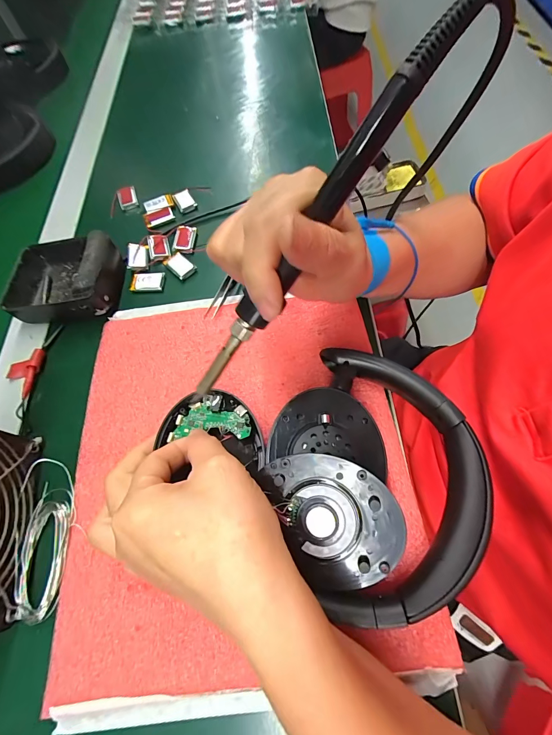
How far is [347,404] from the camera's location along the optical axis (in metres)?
0.22

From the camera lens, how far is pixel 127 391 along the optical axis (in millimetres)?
267

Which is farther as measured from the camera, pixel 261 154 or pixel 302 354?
pixel 261 154

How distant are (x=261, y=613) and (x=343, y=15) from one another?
1462mm

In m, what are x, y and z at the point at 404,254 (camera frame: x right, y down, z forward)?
(0.097, -0.086, 0.250)

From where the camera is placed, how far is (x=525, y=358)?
0.702ft

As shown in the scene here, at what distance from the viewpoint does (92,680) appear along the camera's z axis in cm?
19.0

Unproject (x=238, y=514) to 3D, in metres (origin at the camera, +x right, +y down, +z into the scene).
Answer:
(-0.017, 0.066, 0.150)

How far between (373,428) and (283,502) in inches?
2.92

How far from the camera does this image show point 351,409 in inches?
8.54

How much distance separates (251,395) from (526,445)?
0.18 meters

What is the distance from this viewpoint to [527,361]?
8.38 inches

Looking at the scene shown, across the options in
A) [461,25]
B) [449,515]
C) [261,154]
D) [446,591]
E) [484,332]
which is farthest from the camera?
[261,154]

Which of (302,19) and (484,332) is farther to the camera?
(302,19)

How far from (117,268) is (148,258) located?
1.31 inches

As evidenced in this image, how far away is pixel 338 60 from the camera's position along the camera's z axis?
1.11m

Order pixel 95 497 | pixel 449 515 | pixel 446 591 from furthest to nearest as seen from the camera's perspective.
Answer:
pixel 95 497, pixel 449 515, pixel 446 591

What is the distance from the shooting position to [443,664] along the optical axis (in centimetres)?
17.8

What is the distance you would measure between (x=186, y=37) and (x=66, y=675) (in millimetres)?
883

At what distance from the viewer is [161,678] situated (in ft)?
0.61

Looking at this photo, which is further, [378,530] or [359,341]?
[359,341]

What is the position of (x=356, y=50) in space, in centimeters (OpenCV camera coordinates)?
(28.2, -110.9, 115.7)

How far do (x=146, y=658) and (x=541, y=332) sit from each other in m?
0.31
